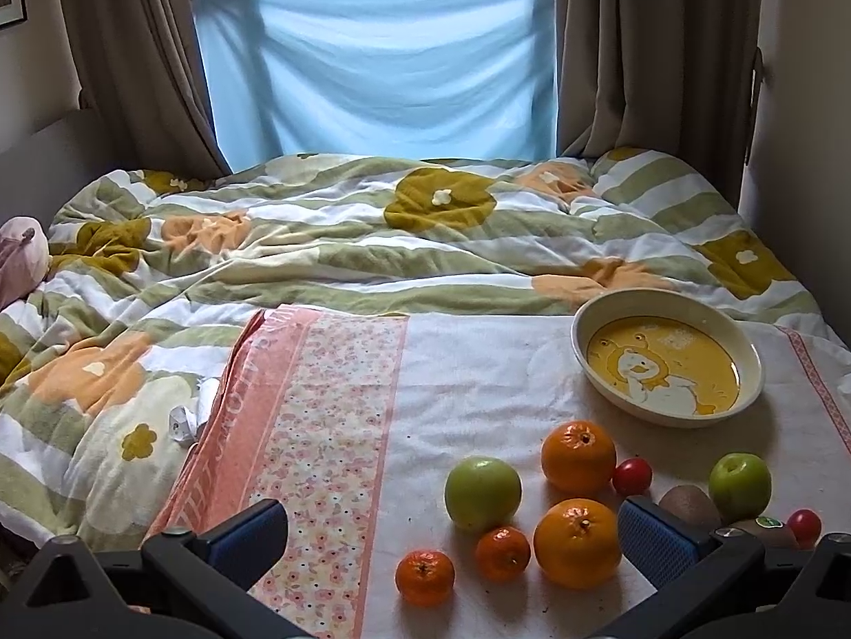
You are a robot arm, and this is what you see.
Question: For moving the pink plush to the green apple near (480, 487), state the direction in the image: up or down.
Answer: down

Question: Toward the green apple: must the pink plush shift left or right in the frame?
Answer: right

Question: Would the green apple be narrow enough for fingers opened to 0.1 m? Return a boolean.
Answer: true

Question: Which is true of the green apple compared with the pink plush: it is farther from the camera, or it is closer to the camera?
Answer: closer

